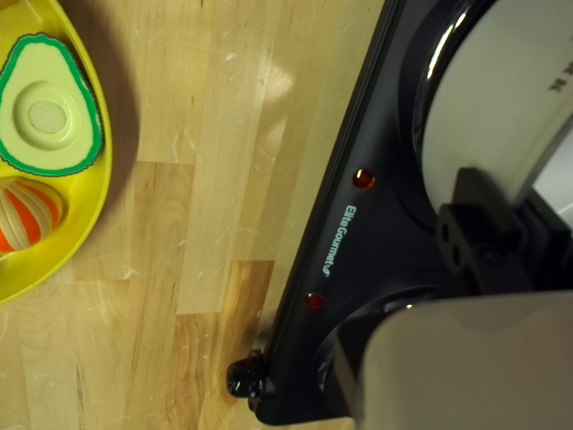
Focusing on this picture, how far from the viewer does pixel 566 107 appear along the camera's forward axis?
0.115m

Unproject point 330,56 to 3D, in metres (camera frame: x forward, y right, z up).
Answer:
(0.261, 0.027, 0.096)

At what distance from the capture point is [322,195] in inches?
10.37

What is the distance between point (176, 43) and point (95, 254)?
0.150m

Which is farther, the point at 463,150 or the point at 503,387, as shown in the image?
the point at 463,150

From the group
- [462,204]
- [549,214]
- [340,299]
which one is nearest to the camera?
[549,214]

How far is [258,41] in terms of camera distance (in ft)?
0.805

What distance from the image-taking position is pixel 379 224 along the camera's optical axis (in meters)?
0.266

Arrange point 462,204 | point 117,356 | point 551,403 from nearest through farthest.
point 551,403, point 462,204, point 117,356

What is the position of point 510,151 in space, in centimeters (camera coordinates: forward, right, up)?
(13.0, 6.9, 2.0)

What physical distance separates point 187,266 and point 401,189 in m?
0.166

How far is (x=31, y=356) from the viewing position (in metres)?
0.334

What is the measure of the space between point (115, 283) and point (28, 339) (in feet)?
0.251

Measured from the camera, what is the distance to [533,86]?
0.127 m

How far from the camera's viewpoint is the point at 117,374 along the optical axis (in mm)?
371

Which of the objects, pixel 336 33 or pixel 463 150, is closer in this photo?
pixel 463 150

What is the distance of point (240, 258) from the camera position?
0.335 meters

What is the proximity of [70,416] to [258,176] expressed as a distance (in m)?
0.273

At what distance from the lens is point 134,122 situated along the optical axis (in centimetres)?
25.4

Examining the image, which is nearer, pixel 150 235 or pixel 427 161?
pixel 427 161

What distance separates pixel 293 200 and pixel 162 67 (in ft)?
0.413

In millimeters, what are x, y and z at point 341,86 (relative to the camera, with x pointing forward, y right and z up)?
(275, 35, 82)

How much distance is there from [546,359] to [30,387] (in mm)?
391
